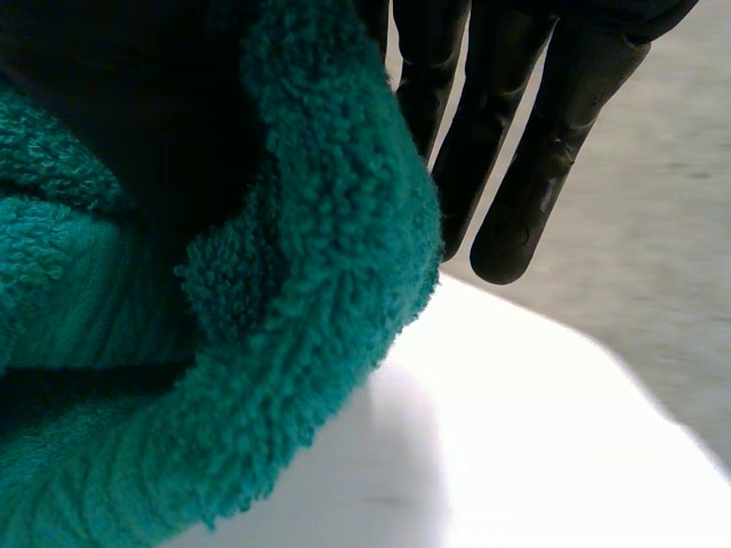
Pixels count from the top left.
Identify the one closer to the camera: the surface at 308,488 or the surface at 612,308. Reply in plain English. Of the surface at 612,308 and the surface at 308,488, the one nearer the lens is the surface at 308,488.
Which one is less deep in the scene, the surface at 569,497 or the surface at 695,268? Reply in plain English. Of the surface at 569,497 and the surface at 695,268, the one in front from the camera's view is the surface at 569,497.
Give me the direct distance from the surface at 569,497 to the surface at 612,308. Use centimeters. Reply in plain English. The straight-line distance between the surface at 569,497 and the surface at 612,308 is 37.4cm.
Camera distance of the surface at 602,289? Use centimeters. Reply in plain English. The distance from the camera to the surface at 602,289 comes out to 52.3cm.
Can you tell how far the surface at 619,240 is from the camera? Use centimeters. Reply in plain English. In camera coordinates, the surface at 619,240 has a depth of 50.6cm.
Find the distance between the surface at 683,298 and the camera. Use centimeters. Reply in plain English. The photo places the surface at 683,298 at a depth of 51.2cm.
